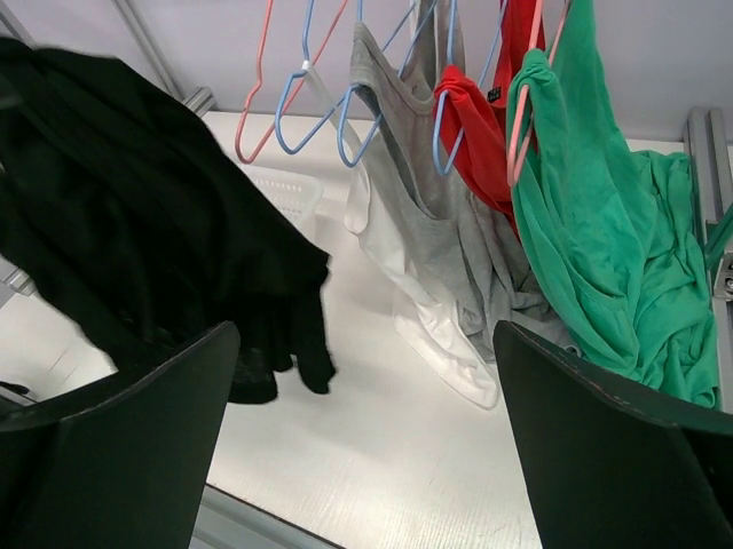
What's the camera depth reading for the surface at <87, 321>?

322 millimeters

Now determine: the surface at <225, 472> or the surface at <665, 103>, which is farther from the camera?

the surface at <665, 103>

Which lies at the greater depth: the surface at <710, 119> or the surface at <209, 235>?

the surface at <710, 119>

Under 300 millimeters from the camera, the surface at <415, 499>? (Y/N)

N

